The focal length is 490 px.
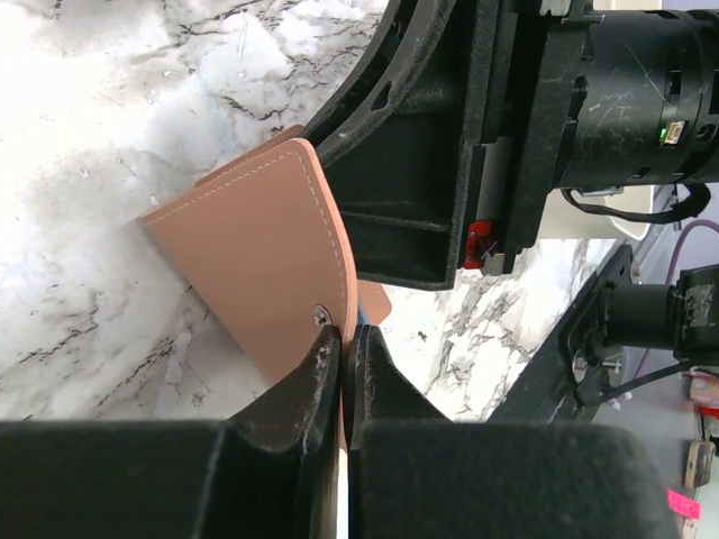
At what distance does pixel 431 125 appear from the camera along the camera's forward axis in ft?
0.464

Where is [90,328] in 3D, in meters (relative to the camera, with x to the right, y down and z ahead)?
(-0.088, 0.019, 0.161)

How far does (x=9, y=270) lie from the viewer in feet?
0.477

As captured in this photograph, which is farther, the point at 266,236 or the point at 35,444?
the point at 266,236

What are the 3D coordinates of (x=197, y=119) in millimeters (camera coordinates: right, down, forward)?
(-61, -57, 186)

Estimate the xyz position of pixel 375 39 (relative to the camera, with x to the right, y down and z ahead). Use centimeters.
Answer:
(0.6, -7.9, 16.7)

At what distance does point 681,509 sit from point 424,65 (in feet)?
2.748

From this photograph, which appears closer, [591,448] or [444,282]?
[591,448]

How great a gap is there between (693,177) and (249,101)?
0.547 ft

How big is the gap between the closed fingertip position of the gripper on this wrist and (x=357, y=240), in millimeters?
35

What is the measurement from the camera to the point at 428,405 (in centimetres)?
8.5

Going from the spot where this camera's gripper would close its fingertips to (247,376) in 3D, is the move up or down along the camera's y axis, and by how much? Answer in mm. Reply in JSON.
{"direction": "down", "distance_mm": 24}

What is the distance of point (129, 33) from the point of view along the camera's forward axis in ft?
0.553

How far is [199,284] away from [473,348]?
0.208 metres

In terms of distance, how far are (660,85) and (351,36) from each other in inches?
6.00

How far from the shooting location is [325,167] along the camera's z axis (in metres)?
0.149

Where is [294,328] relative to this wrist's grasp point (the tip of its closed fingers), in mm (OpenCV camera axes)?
(-18, -2, 6)

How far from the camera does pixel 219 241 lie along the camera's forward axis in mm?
152

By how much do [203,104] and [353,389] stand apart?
139 mm

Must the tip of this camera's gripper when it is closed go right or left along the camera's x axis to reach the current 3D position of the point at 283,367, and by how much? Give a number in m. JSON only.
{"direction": "left", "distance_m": 0.024}

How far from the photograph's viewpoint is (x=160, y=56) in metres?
0.176

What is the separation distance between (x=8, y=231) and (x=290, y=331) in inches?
3.44

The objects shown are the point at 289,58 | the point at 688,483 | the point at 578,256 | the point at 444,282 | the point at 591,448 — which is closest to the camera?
the point at 591,448

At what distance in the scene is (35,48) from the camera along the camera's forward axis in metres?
0.150

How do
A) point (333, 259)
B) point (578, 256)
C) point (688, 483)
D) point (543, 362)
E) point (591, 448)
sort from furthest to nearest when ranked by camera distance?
point (688, 483) > point (578, 256) > point (543, 362) > point (333, 259) > point (591, 448)

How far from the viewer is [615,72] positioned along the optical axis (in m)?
0.134
